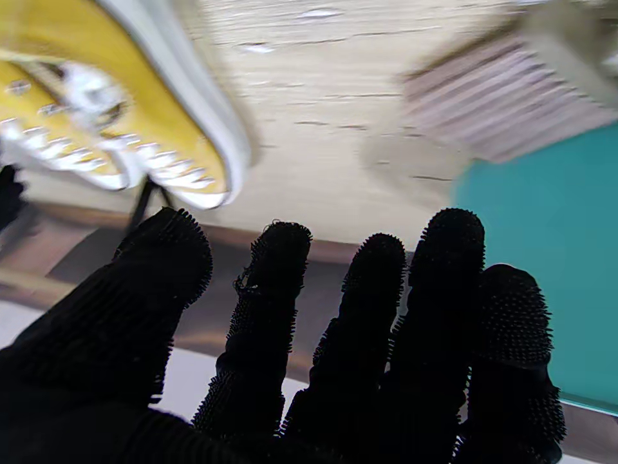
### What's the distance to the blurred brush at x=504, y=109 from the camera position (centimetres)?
Around 19.6 centimetres

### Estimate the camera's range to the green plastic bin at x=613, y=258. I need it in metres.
Around 0.153 metres

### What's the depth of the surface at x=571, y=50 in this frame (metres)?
Around 0.155 metres

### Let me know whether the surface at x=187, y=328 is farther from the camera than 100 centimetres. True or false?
False

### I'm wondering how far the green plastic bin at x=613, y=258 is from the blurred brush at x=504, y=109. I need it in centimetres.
Around 9.3 centimetres

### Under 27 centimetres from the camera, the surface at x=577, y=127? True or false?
True

